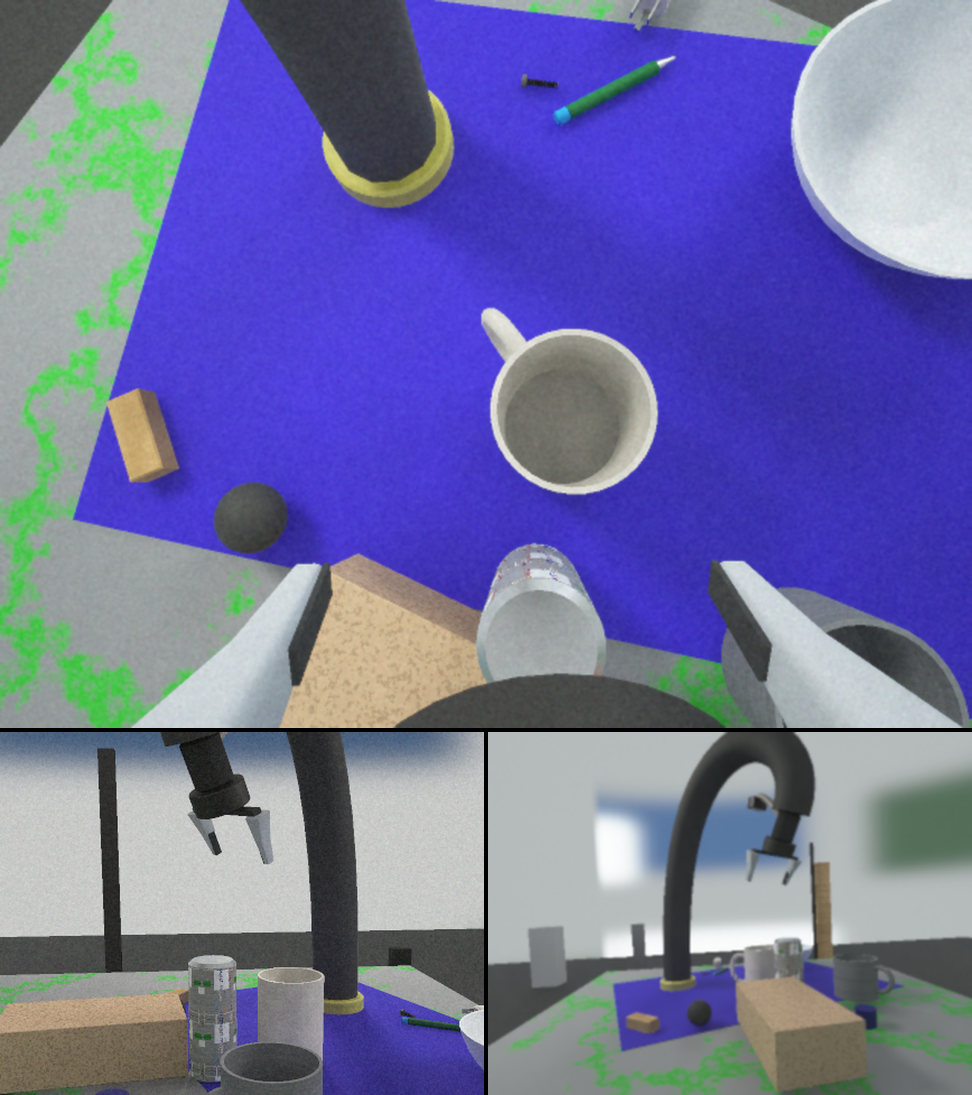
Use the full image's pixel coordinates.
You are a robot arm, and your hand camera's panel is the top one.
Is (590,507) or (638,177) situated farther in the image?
(638,177)

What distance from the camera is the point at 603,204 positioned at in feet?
1.37

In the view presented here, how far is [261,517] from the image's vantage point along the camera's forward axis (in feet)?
1.17

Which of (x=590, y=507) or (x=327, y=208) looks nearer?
(x=590, y=507)

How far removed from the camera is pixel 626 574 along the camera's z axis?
1.221 ft

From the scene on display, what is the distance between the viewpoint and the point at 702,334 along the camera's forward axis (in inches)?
15.58

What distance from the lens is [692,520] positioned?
1.231 feet

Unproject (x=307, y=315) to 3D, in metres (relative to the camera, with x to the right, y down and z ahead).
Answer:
(-0.123, -0.033, 0.417)

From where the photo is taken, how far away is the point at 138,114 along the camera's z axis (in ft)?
1.50

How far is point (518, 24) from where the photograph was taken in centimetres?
44.7

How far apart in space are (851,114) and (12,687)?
667 mm

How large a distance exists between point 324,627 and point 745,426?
0.28 m

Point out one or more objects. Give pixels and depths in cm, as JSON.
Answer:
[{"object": "bowl", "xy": [892, 134], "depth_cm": 40.7}, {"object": "can", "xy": [538, 618], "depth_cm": 24.5}, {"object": "block", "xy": [141, 435], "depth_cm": 38.8}, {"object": "bolt", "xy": [537, 82], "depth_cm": 43.0}, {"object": "mug", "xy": [569, 407], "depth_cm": 38.9}, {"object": "pen", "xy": [610, 90], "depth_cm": 42.2}]

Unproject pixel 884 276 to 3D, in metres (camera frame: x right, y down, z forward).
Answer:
(0.260, -0.057, 0.394)

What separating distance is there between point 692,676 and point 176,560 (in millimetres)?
333

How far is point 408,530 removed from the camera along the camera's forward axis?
386 mm

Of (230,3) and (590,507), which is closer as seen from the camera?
(590,507)

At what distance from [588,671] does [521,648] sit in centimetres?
2.8
